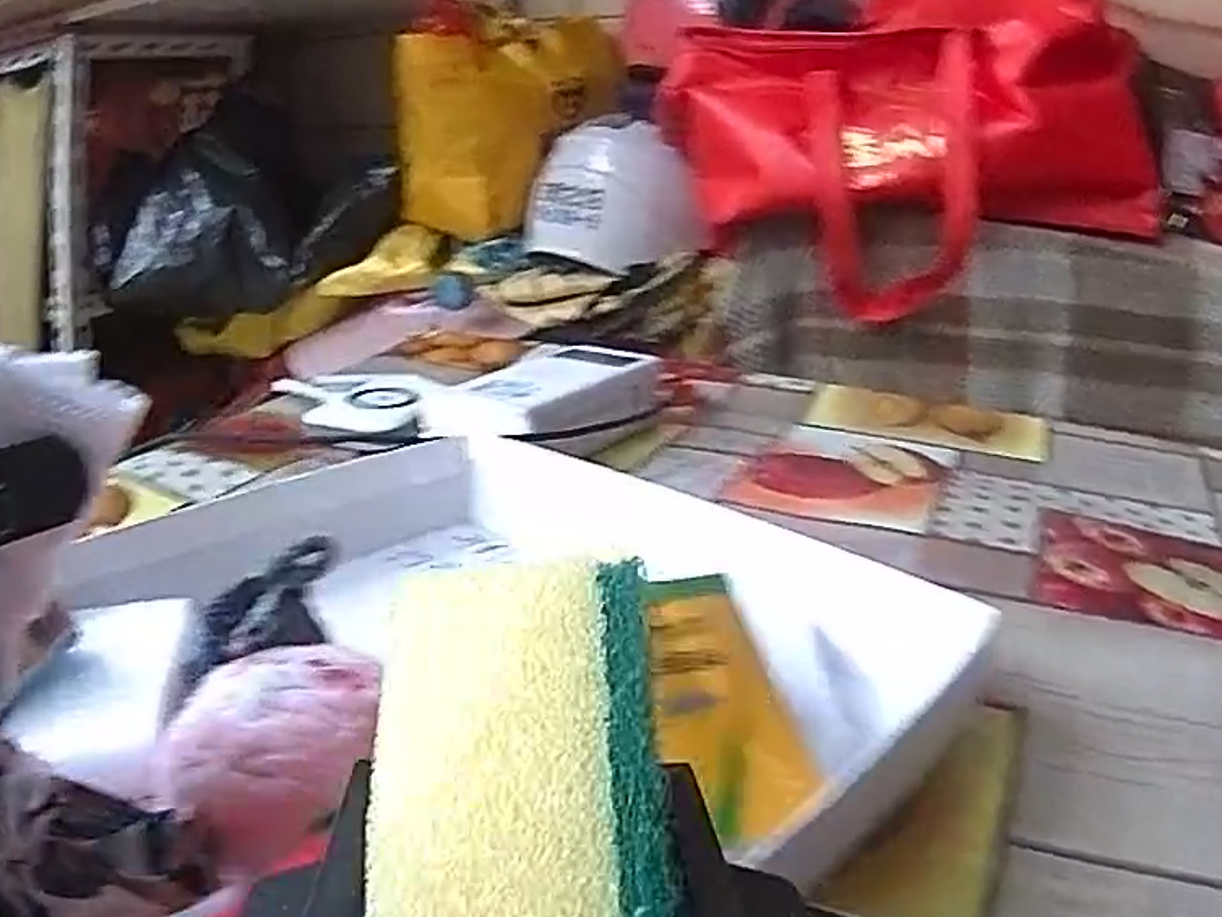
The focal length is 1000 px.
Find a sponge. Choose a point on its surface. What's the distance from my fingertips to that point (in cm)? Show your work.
Where the fingertips would meet: at (530, 806), depth: about 12.9 cm
Sponge: at (520, 886), depth: about 8.8 cm
Ahead = object depth - fingertip depth = 8.8 - 12.9 = -4.1 cm
Right of the fingertips: about -0.1 cm
Down from the fingertips: about -0.4 cm
Distance = sqrt(ahead^2 + right^2 + down^2) = sqrt((-4.1)^2 + (-0.1)^2 + (-0.4)^2) = 4.1 cm
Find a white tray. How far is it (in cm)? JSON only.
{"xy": [872, 651], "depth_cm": 29.6}
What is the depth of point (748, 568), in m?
0.333
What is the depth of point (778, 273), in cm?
79.4
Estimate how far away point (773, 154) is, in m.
0.737
